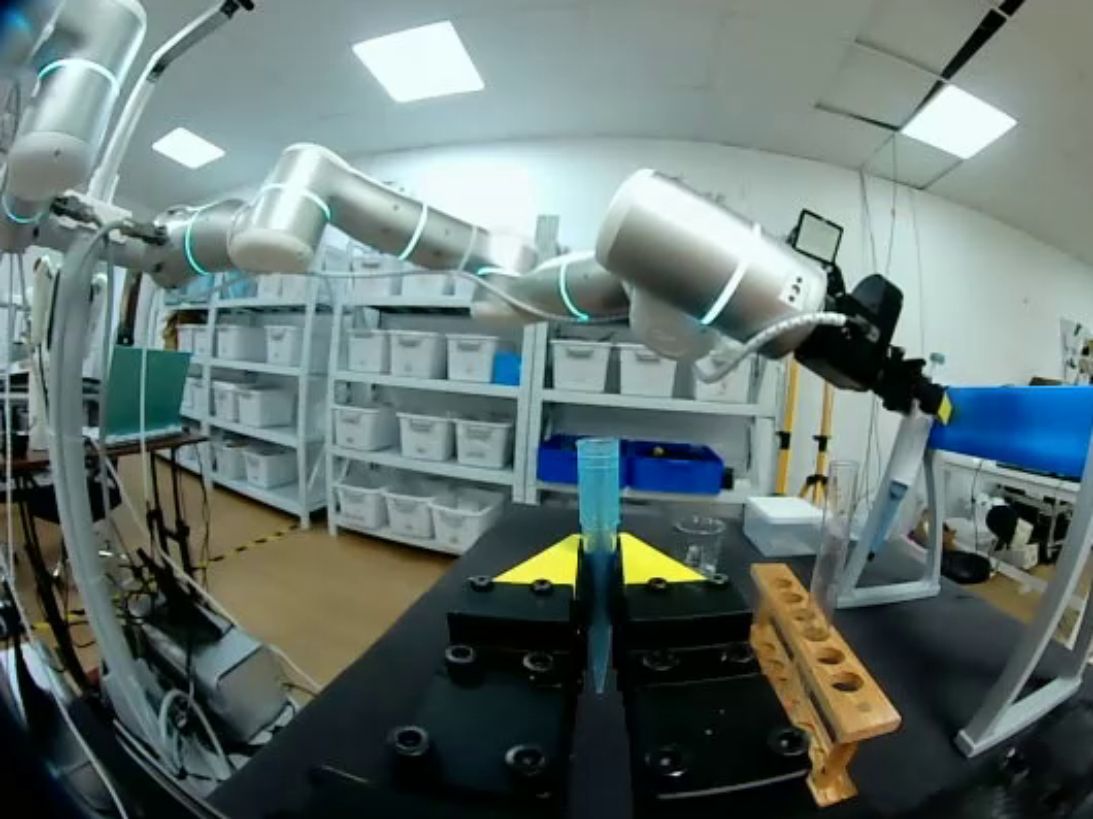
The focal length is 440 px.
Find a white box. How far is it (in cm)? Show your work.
Position in the image: (578, 362)
Edges: (553, 366), (607, 366)
Apparent span = 607 - 553 = 54 px
Physical span ≈ 25.1 cm
Distance from the camera = focal length × physical span / apparent span = 440 × 25.1 / 54 = 204.5 cm
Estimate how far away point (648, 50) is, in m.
1.702
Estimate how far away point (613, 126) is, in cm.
244.3
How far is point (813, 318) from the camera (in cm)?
31.1
